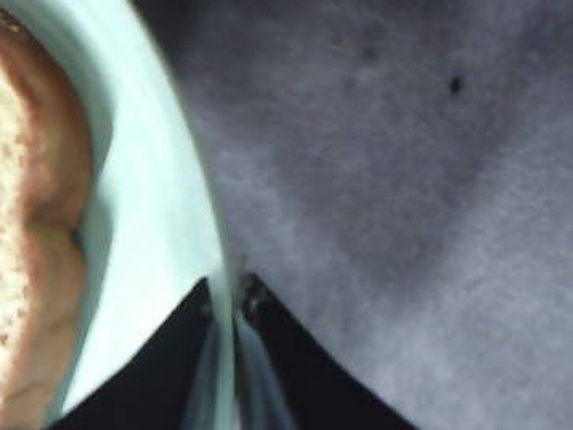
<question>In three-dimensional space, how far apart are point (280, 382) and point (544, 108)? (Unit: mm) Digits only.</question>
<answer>123</answer>
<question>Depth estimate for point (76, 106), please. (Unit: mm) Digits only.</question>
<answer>148</answer>
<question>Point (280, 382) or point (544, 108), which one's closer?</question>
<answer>point (280, 382)</answer>
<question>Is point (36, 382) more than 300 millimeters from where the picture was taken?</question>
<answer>no</answer>
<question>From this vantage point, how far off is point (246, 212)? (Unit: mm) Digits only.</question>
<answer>209</answer>
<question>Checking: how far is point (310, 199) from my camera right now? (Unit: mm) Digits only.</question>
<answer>204</answer>
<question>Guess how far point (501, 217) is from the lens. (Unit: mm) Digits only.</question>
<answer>193</answer>
